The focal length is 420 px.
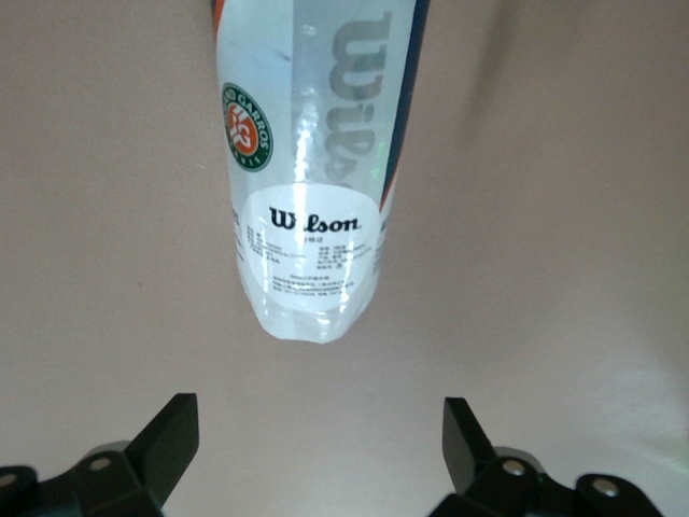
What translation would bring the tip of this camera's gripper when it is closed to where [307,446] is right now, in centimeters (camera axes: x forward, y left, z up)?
(30.3, 3.5, -14.4)

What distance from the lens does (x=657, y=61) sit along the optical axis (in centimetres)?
19.2

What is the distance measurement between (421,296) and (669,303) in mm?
187

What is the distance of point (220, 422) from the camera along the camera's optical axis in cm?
42.6

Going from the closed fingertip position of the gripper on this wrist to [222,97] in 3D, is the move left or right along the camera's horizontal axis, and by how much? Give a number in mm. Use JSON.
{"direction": "left", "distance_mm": 33}

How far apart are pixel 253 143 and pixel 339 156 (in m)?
0.030

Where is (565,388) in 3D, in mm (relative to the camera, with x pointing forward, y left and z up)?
(389, -205, -118)

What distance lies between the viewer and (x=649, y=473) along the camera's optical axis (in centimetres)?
53.8

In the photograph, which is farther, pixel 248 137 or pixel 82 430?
pixel 82 430

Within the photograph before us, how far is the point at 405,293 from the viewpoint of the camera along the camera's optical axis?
29.7cm

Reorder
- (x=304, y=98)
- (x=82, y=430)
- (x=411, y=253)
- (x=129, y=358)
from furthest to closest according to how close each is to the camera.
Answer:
(x=82, y=430), (x=129, y=358), (x=411, y=253), (x=304, y=98)

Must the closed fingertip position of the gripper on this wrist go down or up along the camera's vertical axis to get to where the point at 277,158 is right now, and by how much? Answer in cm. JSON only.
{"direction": "up", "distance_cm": 9.8}

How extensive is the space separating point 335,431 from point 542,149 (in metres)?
0.346

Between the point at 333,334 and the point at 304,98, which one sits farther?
the point at 333,334

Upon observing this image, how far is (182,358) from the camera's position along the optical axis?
0.347m

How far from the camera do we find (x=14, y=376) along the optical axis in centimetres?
36.2

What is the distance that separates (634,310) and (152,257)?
34.9cm

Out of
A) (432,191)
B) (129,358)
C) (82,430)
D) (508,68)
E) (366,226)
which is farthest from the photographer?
(82,430)

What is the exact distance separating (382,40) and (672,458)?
622 mm

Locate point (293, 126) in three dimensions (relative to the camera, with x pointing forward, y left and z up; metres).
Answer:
(0.134, 0.018, 0.044)

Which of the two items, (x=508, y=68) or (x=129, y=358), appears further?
(x=129, y=358)

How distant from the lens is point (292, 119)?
132 millimetres

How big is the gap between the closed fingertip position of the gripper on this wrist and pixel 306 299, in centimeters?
5.3

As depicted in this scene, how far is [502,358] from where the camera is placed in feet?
1.161

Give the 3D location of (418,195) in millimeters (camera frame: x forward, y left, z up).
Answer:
(241, -41, 39)

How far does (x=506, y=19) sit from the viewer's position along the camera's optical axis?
17.9 centimetres

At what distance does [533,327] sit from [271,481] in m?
0.398
